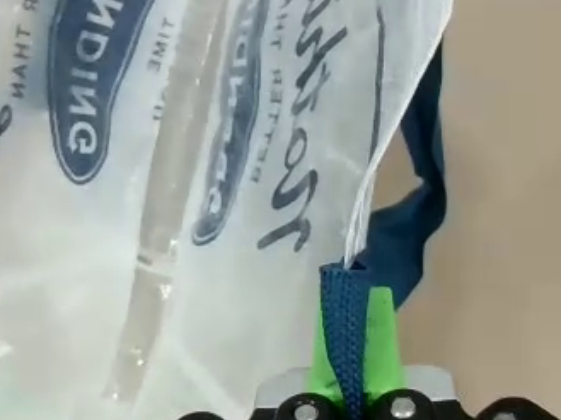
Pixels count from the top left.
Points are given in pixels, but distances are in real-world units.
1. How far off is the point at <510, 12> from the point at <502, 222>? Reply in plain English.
~4.7 inches
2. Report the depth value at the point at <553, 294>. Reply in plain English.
The point at <553, 294> sits about 13.2 inches away.
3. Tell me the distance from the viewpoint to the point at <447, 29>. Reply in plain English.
Maybe 13.3 inches.
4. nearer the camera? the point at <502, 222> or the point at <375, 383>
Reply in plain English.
I'd say the point at <375, 383>.
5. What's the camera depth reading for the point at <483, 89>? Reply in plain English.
Its depth is about 13.2 inches.
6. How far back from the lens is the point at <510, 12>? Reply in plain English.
It's 13.0 inches away.
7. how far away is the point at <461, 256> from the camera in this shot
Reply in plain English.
Approximately 13.5 inches.
